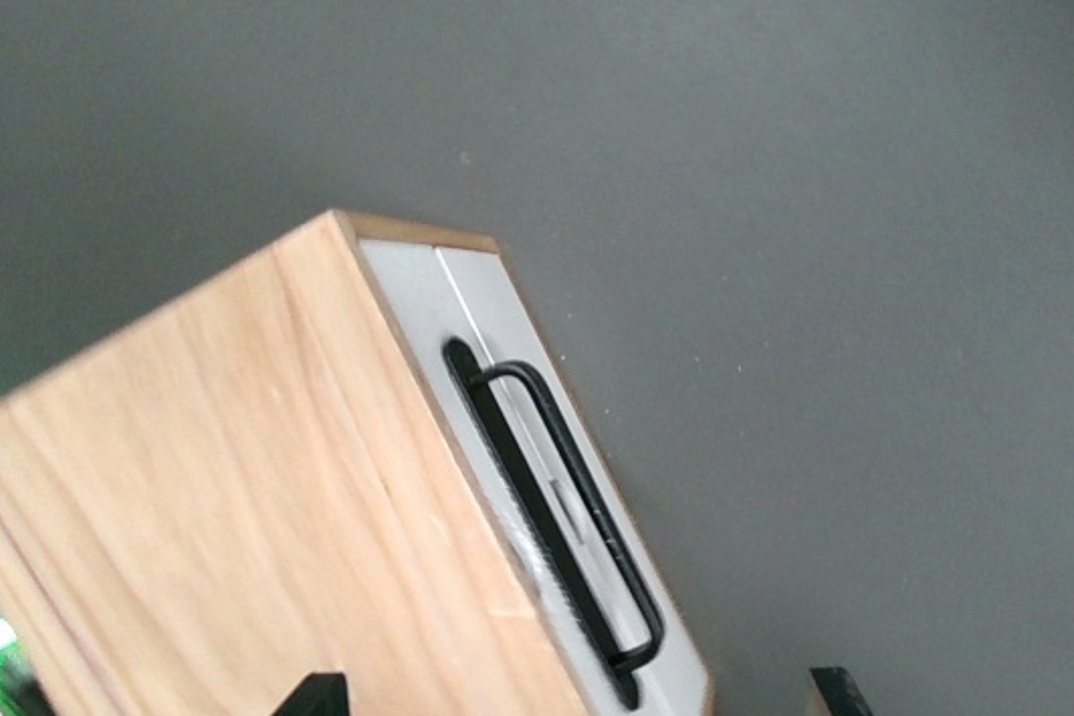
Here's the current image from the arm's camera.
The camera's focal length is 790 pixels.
Query: Is the handle's width under 0.74in?
Result: no
Query: how long is the handle
Result: 6.5in
